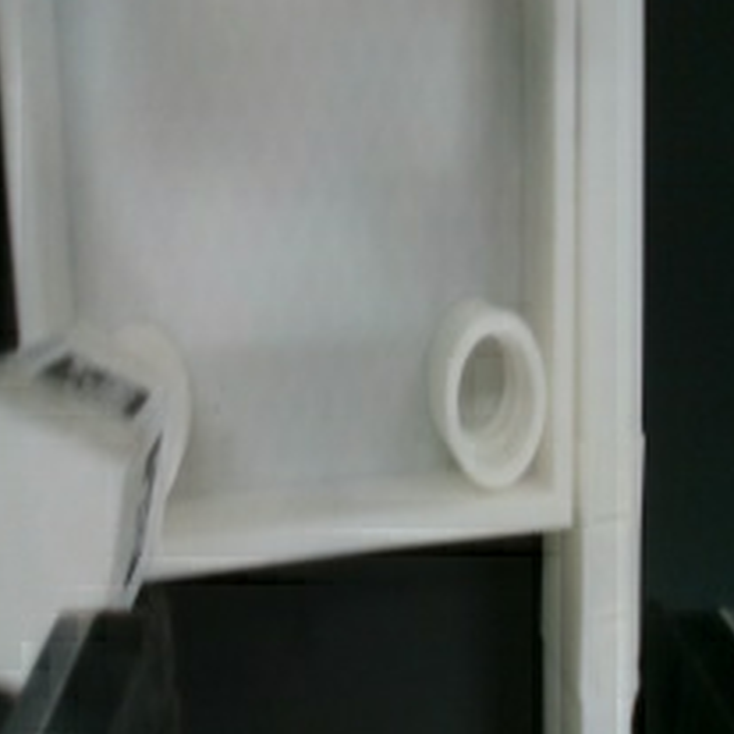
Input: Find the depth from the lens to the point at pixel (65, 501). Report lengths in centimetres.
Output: 10.2 centimetres
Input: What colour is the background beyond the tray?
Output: Very dark, almost black
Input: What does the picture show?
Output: A blurry close-up of a white tray-like piece with a raised rim and a round, hollow ring in one corner, with a white object bearing black markings at the left.
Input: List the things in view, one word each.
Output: Tray, ring, gripper
